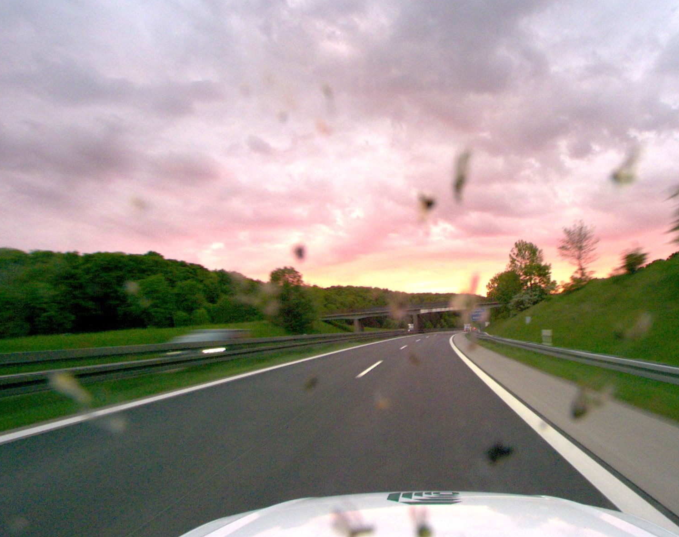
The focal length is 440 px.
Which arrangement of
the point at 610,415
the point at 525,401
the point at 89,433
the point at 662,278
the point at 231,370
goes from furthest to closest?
the point at 662,278 → the point at 231,370 → the point at 525,401 → the point at 89,433 → the point at 610,415

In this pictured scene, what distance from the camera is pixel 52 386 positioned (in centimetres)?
910

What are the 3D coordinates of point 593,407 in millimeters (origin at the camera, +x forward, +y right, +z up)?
(7084, 4591, -2446)

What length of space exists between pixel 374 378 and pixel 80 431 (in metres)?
7.93

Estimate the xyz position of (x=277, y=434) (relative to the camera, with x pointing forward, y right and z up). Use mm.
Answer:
(6273, -841, -2343)

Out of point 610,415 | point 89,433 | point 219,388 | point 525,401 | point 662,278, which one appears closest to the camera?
point 610,415

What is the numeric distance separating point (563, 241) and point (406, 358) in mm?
34553

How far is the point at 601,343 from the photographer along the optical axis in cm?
1652

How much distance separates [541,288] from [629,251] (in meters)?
36.1

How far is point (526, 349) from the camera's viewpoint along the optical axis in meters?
19.6

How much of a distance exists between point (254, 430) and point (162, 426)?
1.60 metres

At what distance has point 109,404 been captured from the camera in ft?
31.3

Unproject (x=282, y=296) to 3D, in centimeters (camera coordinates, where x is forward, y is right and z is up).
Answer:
(7756, -900, -500)

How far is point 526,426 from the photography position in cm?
609

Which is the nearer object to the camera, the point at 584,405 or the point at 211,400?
the point at 584,405

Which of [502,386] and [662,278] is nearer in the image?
[502,386]

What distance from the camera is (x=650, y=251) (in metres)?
31.6

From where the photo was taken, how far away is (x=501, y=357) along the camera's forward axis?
1945 centimetres

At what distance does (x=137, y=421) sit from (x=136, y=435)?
111 cm

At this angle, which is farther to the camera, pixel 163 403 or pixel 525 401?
pixel 163 403

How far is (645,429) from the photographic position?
17.6ft

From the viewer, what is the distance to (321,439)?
19.4 feet

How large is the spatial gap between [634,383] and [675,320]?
288 inches
